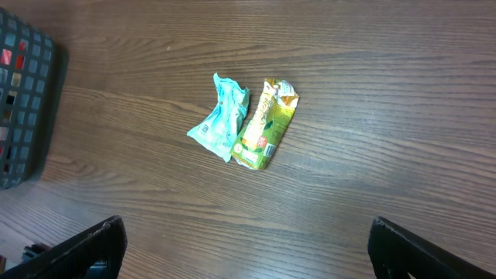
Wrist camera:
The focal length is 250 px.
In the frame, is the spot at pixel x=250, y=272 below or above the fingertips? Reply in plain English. The spot at pixel x=250, y=272 appears below the fingertips in the frame.
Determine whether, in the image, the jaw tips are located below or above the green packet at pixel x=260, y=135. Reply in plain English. The jaw tips appear below the green packet at pixel x=260, y=135 in the image.
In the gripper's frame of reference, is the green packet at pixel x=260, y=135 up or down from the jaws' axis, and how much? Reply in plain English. Move 0.077 metres down.
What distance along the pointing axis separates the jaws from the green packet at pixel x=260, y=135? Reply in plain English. About 0.264 metres along the axis.
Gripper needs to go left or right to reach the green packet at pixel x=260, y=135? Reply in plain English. Right, I think.
